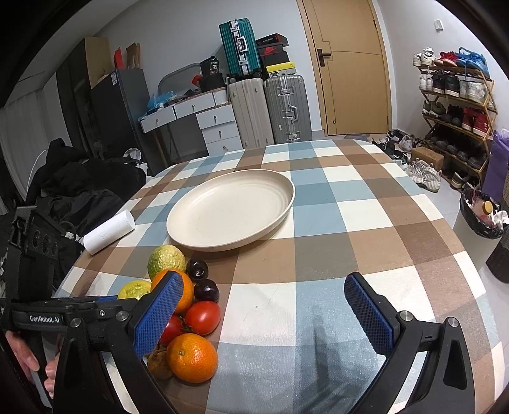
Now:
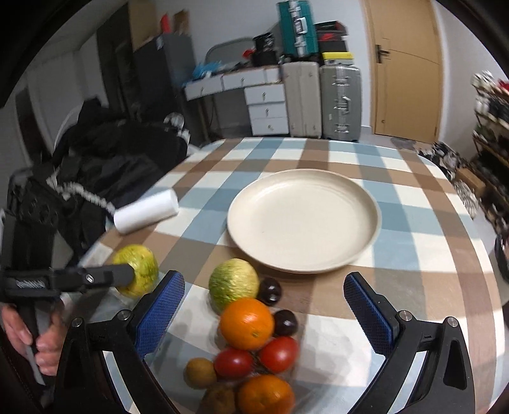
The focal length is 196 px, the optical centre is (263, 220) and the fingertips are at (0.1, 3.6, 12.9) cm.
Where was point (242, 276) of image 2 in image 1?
[168, 255]
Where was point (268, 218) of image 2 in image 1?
[203, 217]
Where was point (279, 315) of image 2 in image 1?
[200, 283]
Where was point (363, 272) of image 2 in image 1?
[284, 242]
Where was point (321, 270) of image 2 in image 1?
[240, 243]
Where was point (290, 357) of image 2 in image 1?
[212, 318]
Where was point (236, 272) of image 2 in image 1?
[163, 252]
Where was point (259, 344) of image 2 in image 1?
[181, 305]
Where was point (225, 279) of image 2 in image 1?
[156, 258]
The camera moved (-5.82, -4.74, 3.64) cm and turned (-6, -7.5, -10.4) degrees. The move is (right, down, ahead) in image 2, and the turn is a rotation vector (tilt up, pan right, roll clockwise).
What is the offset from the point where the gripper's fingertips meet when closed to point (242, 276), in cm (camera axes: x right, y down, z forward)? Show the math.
Match in image 1: (168, 255)
Lens distortion: small
Corrected for the turn = (168, 255) rotated by (6, 7.5, 10.4) degrees = (196, 219)
Shift in y = 219 - 276 = -57 px
Pixels from centre = 219 - 220 = -1 px
Depth = (focal length * move down - pixels from centre * move ahead) / shift = (196 * (-4.74) - (-1) * 3.64) / (-57) = (-929.04 - (-3.64)) / (-57) = -925.4 / (-57) = 16.2 cm
Right of the camera ≈ -1.8 cm
Down from the camera ≈ 4.8 cm
Offset = (right, down, depth) - fingertips = (-1.8, 4.8, 16.2) - (0.1, 3.6, 12.9) = (-1.9, 1.2, 3.3) cm
If I closed now, would that point be between the fingertips? no
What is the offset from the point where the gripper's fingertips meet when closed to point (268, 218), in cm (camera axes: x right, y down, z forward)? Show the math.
Match in image 1: (203, 217)
Lens distortion: too large to triangulate
Depth ≈ 26.9 cm
Right of the camera = (x - centre x) * depth / focal length = (268 - 263) * 26.9 / 196 = 0.7 cm
Down from the camera = (y - centre y) * depth / focal length = (218 - 220) * 26.9 / 196 = -0.3 cm
Offset = (right, down, depth) - fingertips = (0.7, -0.3, 26.9) - (0.1, 3.6, 12.9) = (0.6, -3.9, 14.0) cm
If I closed now, would that point be between the fingertips? no
